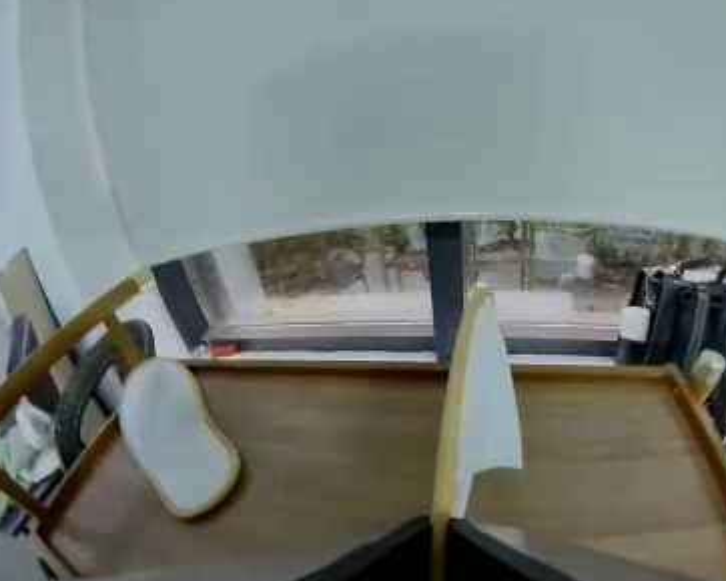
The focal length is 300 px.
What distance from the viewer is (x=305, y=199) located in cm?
65.3

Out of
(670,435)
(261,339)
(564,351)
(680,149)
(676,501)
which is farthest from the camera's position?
(261,339)

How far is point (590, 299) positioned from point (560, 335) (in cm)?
22.3

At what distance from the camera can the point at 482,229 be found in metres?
0.823

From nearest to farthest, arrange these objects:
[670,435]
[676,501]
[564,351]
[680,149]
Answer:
[676,501], [670,435], [680,149], [564,351]

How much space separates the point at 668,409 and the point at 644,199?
0.450 metres

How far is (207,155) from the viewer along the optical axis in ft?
2.261

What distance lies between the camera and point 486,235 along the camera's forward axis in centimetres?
83.0

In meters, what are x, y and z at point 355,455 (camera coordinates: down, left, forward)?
(0.130, 0.010, 0.219)

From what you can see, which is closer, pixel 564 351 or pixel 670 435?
pixel 670 435

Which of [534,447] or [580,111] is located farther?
[580,111]

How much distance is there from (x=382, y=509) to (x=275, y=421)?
14.6 cm

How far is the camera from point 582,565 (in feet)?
0.310

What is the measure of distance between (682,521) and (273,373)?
0.404 m

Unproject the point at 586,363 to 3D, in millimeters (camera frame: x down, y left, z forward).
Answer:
(162, -559, 611)

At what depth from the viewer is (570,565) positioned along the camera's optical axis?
3.85 inches

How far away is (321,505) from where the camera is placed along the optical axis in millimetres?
187

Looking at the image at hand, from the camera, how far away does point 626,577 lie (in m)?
0.076

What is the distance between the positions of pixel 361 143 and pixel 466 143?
18.7 cm

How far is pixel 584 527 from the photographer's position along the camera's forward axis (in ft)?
0.373

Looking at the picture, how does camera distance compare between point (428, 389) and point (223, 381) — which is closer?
point (428, 389)

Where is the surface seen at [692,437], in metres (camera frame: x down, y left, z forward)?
(0.102, -0.257, 0.128)
